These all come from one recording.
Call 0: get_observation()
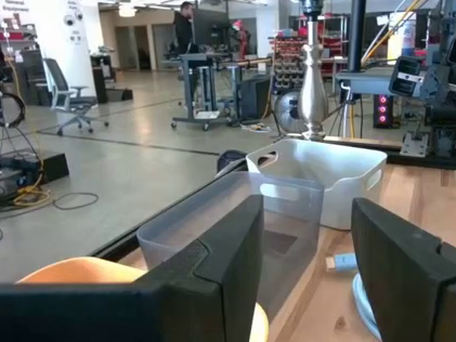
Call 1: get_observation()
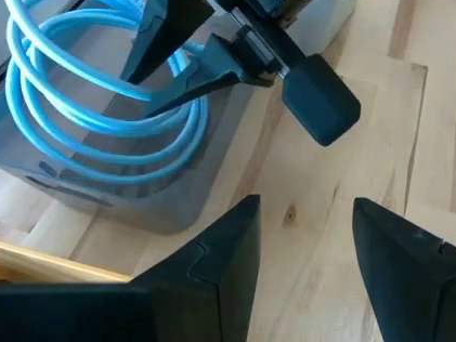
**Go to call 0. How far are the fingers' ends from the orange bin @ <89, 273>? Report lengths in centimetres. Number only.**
25.6

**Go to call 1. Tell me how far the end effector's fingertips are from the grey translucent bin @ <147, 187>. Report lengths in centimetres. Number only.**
20.7

